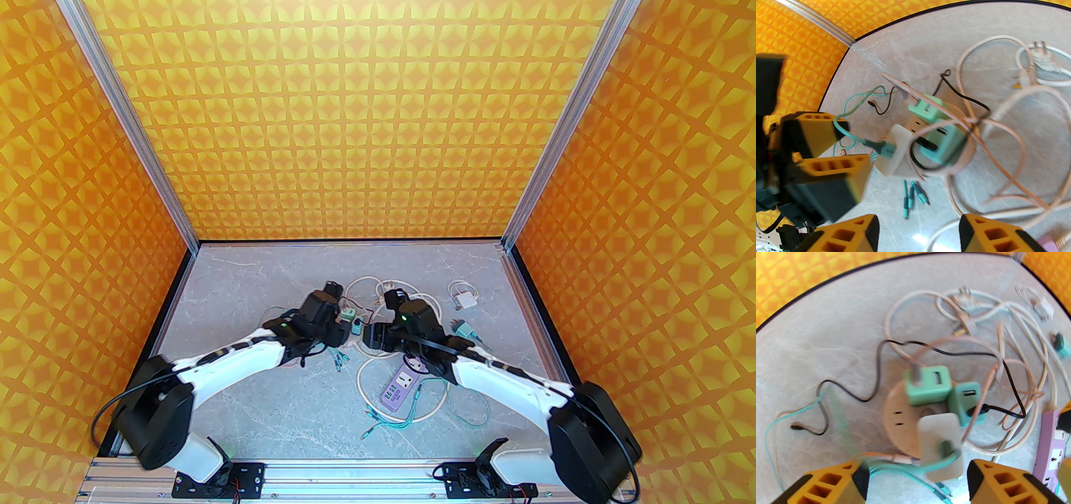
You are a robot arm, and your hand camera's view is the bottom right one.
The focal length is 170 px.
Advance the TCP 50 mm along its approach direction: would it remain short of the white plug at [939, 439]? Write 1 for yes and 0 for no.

0

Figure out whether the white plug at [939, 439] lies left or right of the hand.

Going by the photo, right.

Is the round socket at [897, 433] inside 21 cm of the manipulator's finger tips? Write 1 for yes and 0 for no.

1

